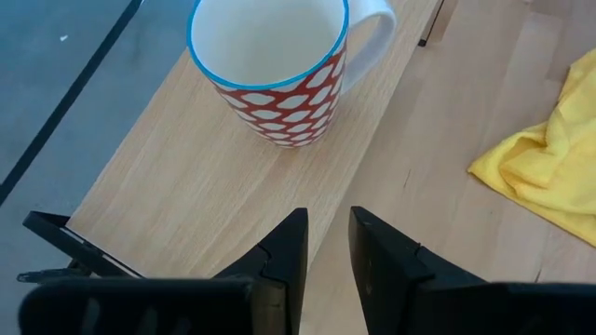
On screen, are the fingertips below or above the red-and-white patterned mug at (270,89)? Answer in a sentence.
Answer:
In the picture, the fingertips are below the red-and-white patterned mug at (270,89).
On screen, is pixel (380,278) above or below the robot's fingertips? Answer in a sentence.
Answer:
In the frame, pixel (380,278) is below the robot's fingertips.
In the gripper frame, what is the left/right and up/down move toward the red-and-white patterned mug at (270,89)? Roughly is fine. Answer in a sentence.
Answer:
The in-plane displacement from the gripper axis to the red-and-white patterned mug at (270,89) amounts to 2 cm left and 4 cm up.
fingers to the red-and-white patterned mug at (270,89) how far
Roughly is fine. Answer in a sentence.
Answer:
Measured from the fingertips, the red-and-white patterned mug at (270,89) is 7 cm away.
